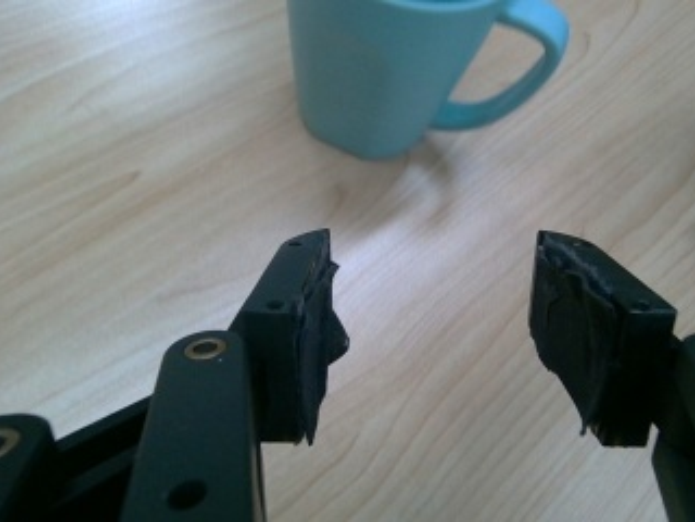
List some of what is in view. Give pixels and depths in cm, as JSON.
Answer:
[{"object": "mug", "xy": [405, 70], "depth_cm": 18.4}]

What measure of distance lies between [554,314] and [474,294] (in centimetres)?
13.0

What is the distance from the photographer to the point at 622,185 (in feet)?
0.855

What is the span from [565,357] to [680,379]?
25 mm

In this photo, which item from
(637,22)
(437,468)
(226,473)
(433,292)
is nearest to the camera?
(226,473)

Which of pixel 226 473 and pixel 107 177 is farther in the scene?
pixel 107 177

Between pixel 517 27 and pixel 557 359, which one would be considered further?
pixel 517 27

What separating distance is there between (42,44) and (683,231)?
0.356 meters

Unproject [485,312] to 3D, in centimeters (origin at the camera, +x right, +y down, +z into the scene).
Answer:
(6.6, 2.4, 22.1)

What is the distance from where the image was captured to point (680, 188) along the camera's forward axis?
266mm

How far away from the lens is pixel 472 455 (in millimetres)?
195

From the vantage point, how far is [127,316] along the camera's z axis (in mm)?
201

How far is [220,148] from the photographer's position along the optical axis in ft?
0.776

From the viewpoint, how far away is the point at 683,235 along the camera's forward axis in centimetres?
25.3

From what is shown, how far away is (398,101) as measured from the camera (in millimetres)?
202

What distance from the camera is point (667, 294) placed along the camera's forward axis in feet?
0.777

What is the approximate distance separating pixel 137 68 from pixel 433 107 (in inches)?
5.99

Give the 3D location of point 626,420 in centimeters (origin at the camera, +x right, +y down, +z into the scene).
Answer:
(4.8, 2.7, 7.6)
